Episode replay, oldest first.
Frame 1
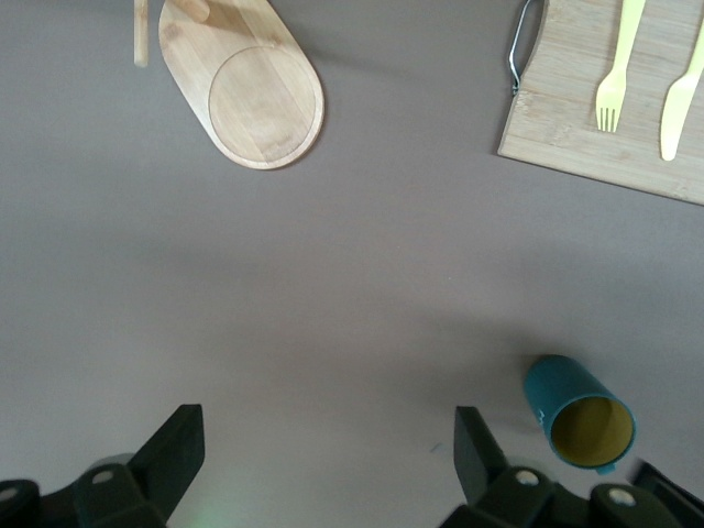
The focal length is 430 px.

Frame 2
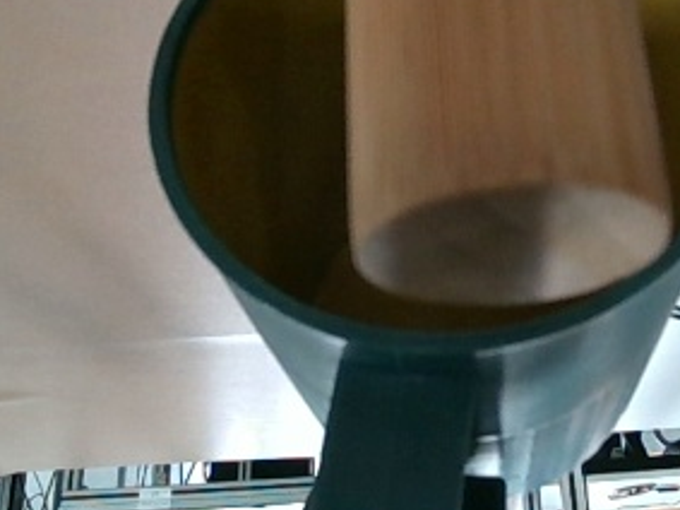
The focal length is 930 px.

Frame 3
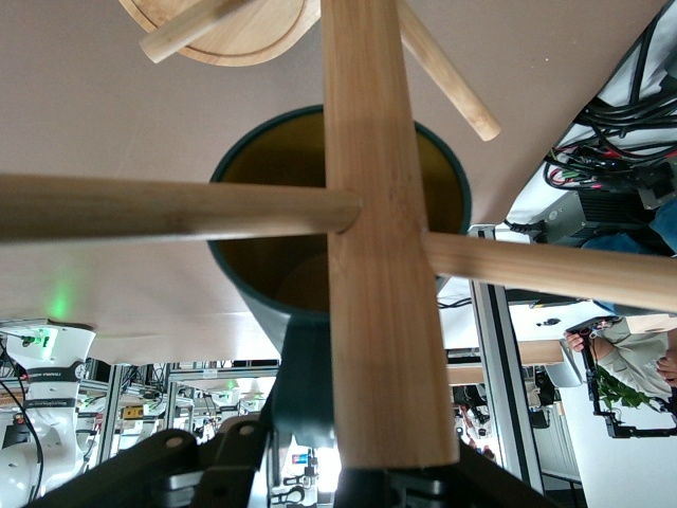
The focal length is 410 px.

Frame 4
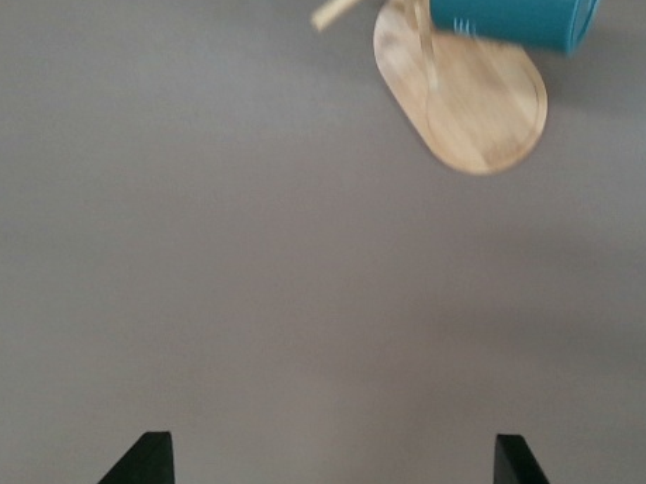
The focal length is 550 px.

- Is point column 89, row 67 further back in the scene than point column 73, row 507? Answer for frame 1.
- Yep
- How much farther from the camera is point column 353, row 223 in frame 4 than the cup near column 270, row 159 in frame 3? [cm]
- 49 cm
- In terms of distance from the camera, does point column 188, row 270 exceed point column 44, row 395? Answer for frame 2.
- Nope
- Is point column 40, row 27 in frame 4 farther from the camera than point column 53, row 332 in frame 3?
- Nope
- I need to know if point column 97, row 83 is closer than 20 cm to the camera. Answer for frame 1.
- Nope
